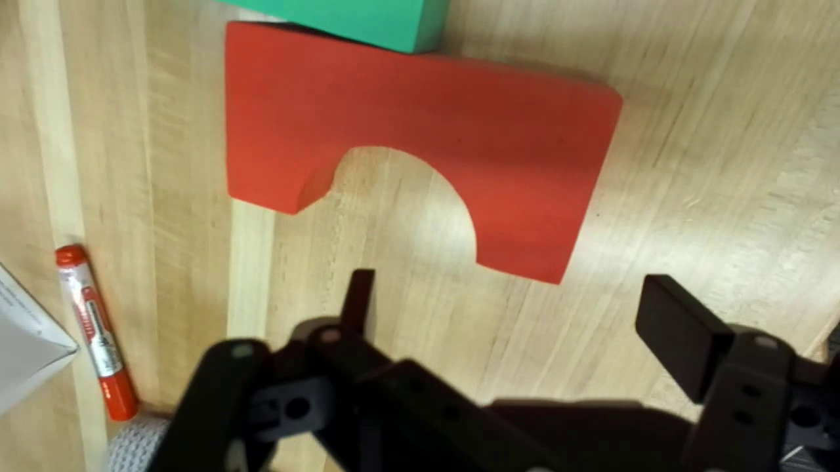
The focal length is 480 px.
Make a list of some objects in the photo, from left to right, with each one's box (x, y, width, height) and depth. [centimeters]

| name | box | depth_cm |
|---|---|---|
| white paper box | [0, 266, 78, 148] | 33.3 |
| red marker | [56, 245, 82, 177] | 30.6 |
| gray knitted fabric | [106, 416, 63, 56] | 33.2 |
| red arch block | [226, 22, 395, 261] | 17.3 |

